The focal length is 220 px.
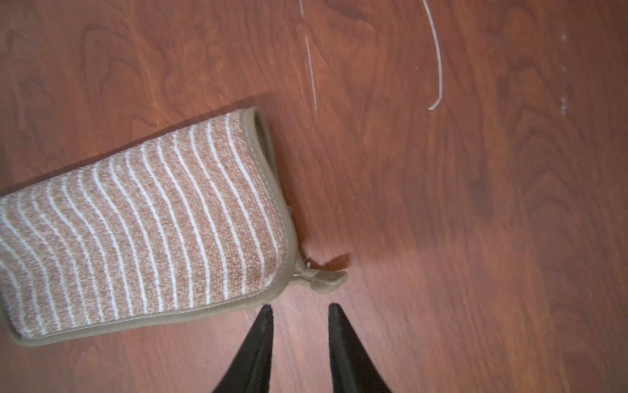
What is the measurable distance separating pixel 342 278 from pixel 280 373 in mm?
85

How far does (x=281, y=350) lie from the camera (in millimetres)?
163

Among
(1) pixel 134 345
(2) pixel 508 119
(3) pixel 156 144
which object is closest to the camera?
(2) pixel 508 119

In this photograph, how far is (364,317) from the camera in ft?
0.50

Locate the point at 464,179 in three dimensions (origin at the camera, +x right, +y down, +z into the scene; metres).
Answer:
(0.101, -0.009, 0.139)

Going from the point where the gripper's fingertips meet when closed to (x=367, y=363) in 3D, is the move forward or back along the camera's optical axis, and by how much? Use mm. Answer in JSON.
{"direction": "back", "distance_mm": 31}

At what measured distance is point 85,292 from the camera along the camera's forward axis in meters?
0.18

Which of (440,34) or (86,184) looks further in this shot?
(86,184)

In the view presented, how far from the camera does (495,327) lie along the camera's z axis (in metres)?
0.14

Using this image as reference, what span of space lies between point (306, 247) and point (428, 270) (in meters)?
0.08

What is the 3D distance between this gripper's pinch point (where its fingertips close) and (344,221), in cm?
7.1

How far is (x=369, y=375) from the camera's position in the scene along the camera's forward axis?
6.0cm

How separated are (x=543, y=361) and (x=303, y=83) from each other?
0.23 metres

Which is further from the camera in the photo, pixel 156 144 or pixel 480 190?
pixel 156 144

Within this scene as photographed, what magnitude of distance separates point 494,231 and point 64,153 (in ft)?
1.08

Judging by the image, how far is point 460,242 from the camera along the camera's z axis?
5.57 inches

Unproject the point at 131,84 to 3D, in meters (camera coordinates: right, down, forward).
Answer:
(-0.136, -0.080, 0.173)

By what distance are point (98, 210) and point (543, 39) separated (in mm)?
322

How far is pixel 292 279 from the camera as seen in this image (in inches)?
6.14

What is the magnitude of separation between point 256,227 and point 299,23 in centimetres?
13.4

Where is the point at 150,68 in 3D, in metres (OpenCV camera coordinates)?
(-0.119, -0.090, 0.169)

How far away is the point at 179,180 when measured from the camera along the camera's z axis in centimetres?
16.0

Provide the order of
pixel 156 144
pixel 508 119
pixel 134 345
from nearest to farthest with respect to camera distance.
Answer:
pixel 508 119 → pixel 156 144 → pixel 134 345

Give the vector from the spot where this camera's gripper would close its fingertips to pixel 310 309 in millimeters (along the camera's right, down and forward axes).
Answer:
(3, 27, 63)

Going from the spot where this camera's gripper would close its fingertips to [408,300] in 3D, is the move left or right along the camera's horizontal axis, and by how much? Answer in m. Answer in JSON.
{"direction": "right", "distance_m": 0.069}

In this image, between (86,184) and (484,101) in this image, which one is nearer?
(484,101)

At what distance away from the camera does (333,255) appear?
15.4 centimetres
